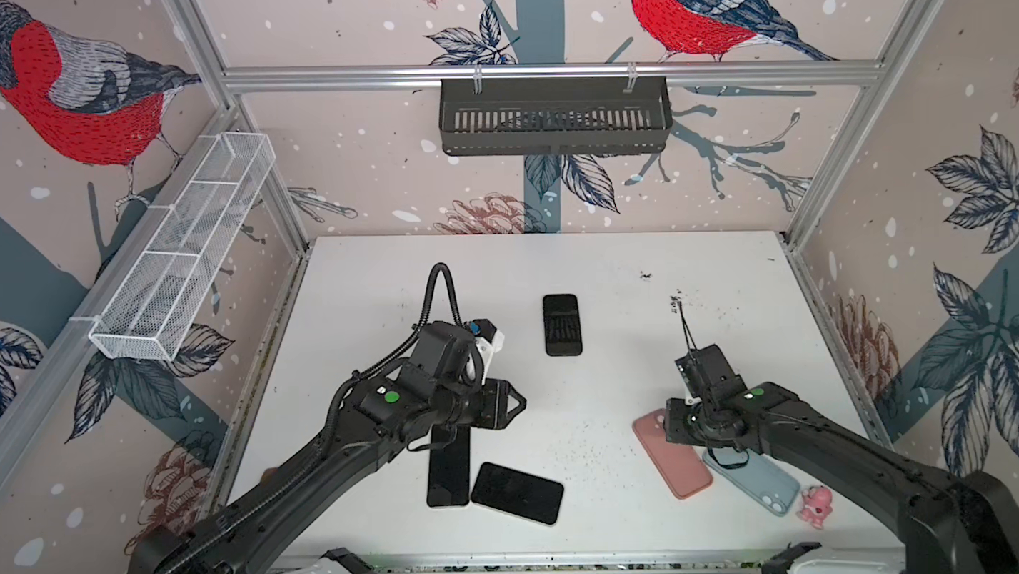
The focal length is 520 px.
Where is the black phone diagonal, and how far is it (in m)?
(563, 336), 1.053 m
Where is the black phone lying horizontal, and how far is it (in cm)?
(516, 499), 83.2 cm
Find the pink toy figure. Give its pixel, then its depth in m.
(815, 509), 0.815 m
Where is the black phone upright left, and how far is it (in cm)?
(449, 473), 87.8 cm
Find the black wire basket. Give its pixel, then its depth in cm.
(480, 116), 95.6 cm
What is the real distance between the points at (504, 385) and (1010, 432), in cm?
69.5
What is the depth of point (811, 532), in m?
0.828
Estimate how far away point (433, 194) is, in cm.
118.6
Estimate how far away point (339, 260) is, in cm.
122.5
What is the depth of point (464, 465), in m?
0.884
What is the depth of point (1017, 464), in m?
0.695
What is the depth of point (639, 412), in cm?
95.6
